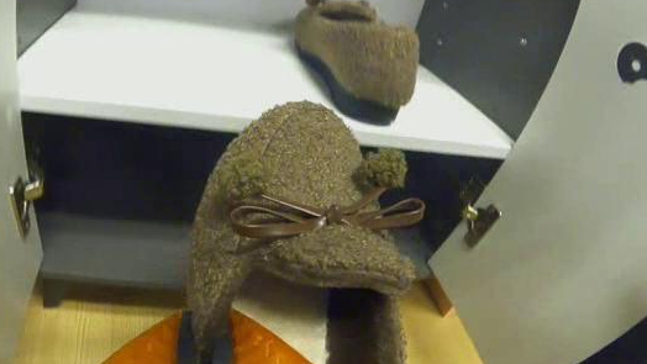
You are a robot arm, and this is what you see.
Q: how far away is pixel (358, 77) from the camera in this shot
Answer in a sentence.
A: The distance from the camera to pixel (358, 77) is 15.0 in.
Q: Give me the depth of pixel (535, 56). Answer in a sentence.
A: The camera is separated from pixel (535, 56) by 18.9 in.
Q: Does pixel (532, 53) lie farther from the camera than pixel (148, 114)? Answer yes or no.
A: yes
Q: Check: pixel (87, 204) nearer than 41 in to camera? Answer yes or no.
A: yes
